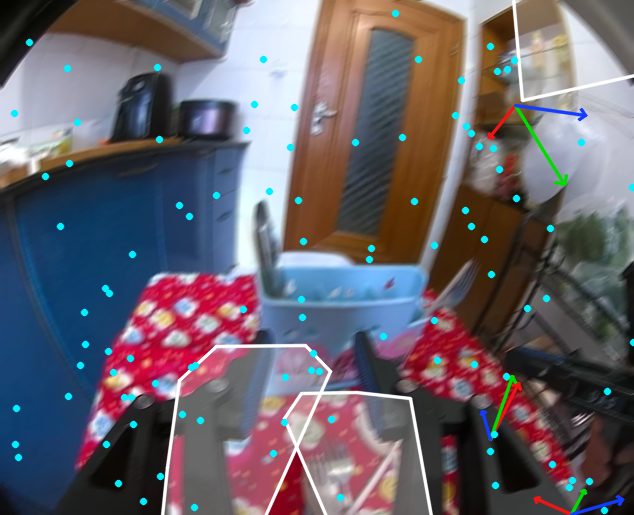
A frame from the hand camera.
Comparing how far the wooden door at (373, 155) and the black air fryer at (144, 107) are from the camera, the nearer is the black air fryer.
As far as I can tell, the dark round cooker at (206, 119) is 95.1 centimetres from the camera.
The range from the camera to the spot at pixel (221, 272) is 135.8 centimetres.
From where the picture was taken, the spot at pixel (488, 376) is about 29.7 centimetres away.
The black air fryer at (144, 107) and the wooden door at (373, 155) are 114.2 centimetres apart.
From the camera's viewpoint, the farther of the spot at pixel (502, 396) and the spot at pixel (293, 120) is the spot at pixel (293, 120).
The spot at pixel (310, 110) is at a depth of 120.0 centimetres.
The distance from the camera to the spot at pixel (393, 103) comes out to 116.7 centimetres.
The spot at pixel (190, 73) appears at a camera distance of 107.8 centimetres.
